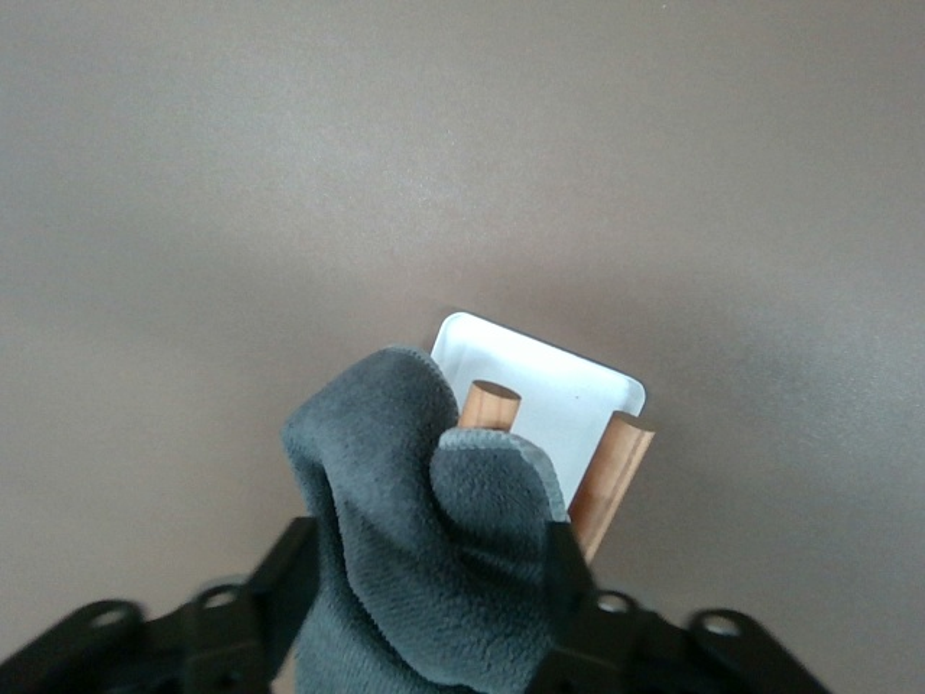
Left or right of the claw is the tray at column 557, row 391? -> To grasp the tray at column 557, row 391, the jaws have to slide right.
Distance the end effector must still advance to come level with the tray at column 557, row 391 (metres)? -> Looking down the gripper's axis, the fingertips are behind the tray at column 557, row 391 by 0.116 m.
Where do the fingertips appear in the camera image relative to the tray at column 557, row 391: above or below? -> The fingertips appear below the tray at column 557, row 391 in the camera image.
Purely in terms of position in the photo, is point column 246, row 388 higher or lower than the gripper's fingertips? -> Point column 246, row 388 is higher in the photo.
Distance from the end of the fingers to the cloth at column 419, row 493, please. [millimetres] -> Measured at the fingertips, my distance to the cloth at column 419, row 493 is 21 mm.
